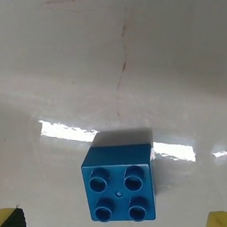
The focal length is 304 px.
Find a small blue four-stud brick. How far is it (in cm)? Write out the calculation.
Location: (120, 188)
Edge pixels: (116, 146), (120, 220)
Size in pixels = √((120 − 116)² + (220 − 146)²) = 74 px
Real size ≈ 3.5 cm
Distance from the camera = focal length × real size / size in pixels = 304 × 3.5 / 74 = 14.4 cm
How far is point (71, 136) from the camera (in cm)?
15.4
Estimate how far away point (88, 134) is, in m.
0.15
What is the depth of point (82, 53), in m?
0.14
